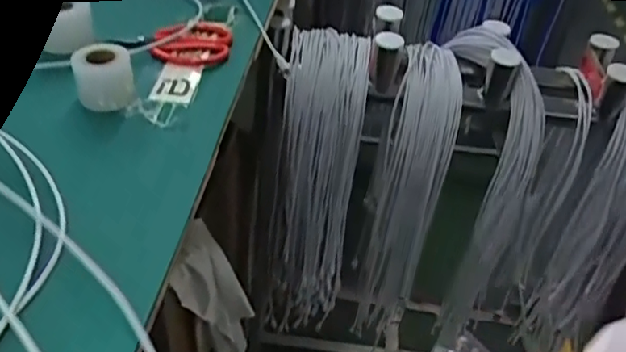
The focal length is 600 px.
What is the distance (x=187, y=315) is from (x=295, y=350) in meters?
0.36

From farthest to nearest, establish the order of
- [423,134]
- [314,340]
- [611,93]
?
1. [314,340]
2. [423,134]
3. [611,93]

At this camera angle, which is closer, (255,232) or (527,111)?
(527,111)

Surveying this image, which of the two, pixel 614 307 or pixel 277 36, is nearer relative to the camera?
pixel 277 36

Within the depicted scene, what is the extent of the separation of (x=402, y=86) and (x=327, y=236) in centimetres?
26.6

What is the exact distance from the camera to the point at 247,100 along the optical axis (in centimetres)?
78.8

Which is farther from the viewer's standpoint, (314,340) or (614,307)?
(314,340)

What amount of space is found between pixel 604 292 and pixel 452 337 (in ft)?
1.12

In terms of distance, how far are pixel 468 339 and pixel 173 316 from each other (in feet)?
1.84

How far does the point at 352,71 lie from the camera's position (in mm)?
712

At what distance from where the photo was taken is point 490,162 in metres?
1.37

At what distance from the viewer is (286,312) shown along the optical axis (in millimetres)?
993

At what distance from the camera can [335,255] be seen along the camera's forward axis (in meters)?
0.90

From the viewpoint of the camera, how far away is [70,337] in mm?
381

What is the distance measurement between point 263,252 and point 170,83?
430 millimetres

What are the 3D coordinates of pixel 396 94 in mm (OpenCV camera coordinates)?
(99, -96, 718)

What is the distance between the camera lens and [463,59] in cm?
73.2

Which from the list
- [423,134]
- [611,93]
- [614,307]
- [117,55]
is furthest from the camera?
[614,307]

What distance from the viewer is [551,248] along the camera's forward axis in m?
0.93

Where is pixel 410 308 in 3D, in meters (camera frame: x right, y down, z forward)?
(0.196, 0.266, 1.218)

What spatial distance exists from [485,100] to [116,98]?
40.1 centimetres

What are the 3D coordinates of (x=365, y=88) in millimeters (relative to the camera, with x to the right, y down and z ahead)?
(63, -104, 716)

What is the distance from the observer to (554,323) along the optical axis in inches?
35.47
